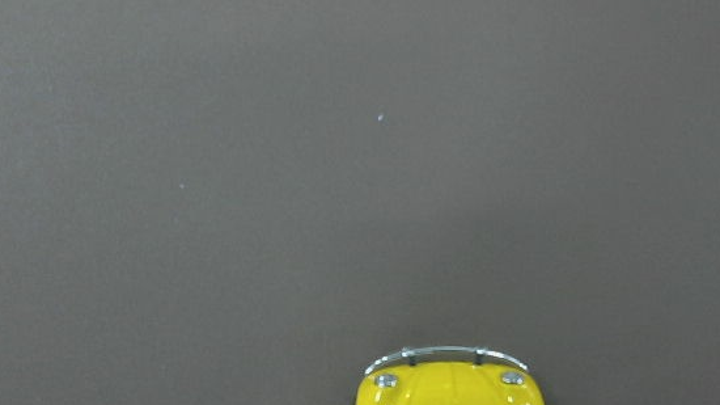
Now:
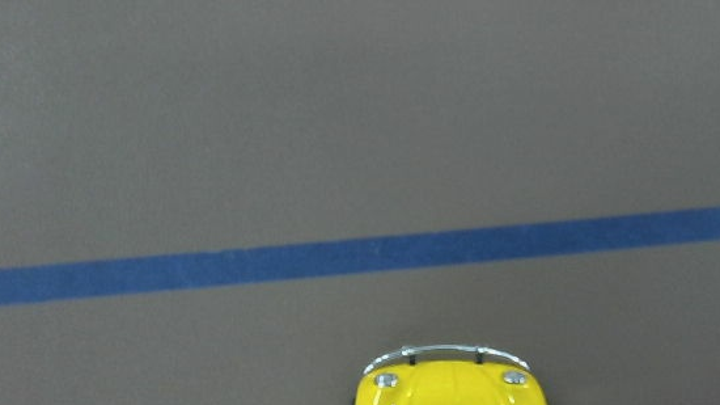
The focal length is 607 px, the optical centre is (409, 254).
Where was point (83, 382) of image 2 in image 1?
out of view
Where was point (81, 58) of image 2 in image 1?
out of view
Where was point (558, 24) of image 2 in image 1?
[624, 338]
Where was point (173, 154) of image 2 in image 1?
out of view
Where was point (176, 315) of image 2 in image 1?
out of view
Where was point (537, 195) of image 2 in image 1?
out of view
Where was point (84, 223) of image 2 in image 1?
out of view
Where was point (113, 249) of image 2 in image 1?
out of view
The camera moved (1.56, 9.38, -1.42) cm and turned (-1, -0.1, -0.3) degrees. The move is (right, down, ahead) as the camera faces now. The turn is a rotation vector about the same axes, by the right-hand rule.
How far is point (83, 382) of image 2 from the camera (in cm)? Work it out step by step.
In image 1: out of view, so can't triangulate
Depth ≈ 15.9 cm
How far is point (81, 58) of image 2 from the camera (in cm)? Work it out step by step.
In image 1: out of view, so can't triangulate
Depth ≈ 17.5 cm
